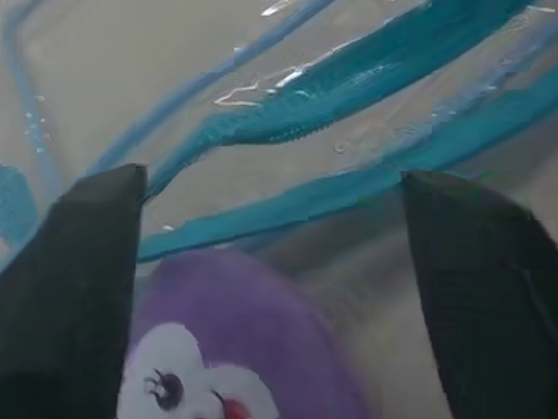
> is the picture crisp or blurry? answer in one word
blurry
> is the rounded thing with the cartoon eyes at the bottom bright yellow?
no, the rounded thing with the cartoon eyes is purple.
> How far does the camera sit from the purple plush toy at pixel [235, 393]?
Its depth is about 11.6 centimetres.
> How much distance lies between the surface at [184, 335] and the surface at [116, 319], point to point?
~4.7 centimetres
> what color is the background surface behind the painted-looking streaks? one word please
gray
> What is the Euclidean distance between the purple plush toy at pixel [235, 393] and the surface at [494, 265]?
Close to 6.0 centimetres.
